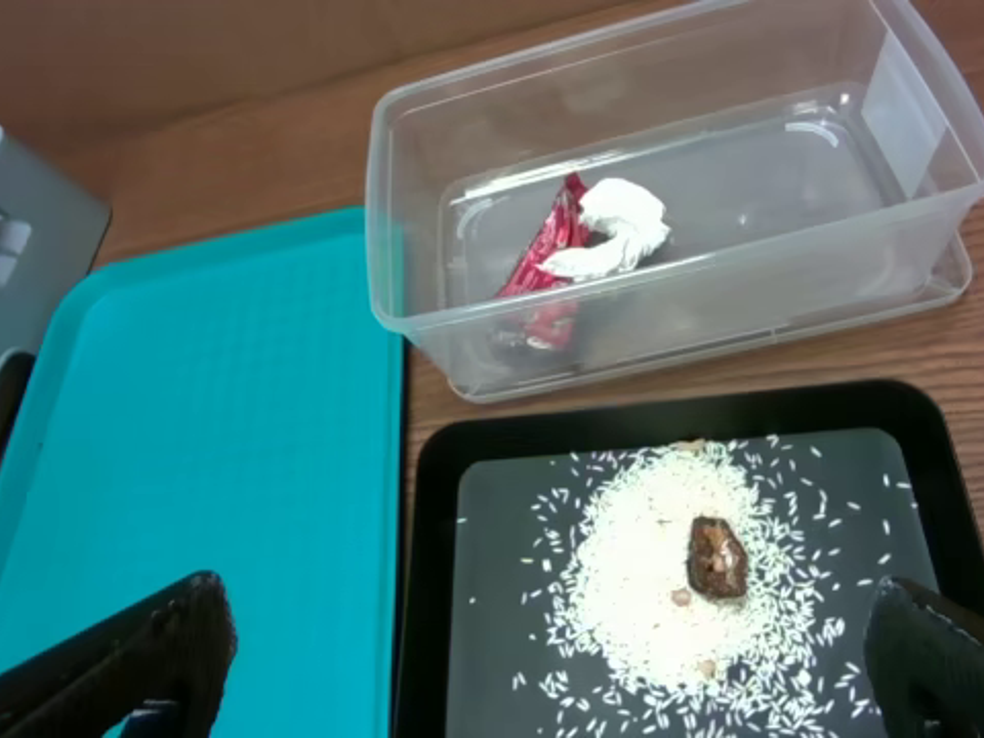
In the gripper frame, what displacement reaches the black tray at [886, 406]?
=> Right by 7.0 in / down by 3.6 in / forward by 9.3 in.
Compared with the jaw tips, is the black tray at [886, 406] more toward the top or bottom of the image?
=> Top.
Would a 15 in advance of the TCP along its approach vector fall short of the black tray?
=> No.
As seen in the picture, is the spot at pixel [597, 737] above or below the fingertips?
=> Below.
